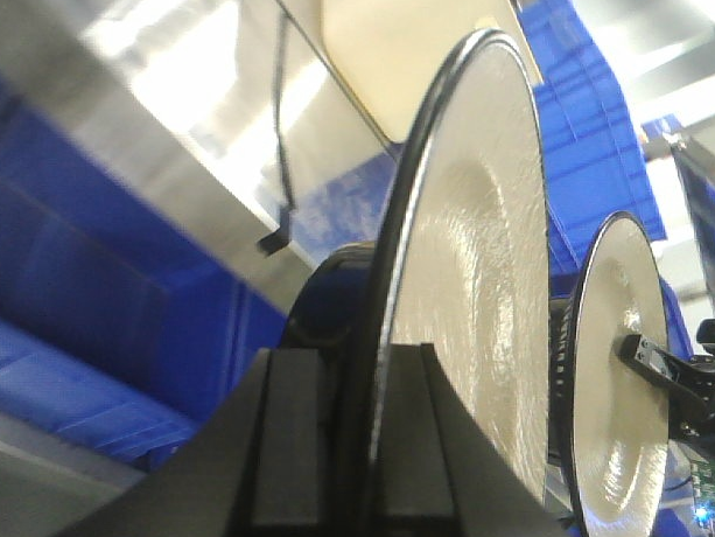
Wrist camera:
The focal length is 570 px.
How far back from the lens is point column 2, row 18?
roughly 9.9 inches
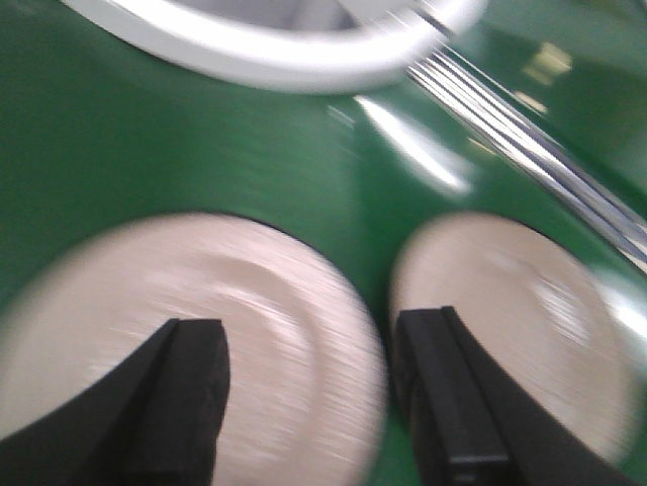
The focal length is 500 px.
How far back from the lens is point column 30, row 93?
roughly 16.1 inches
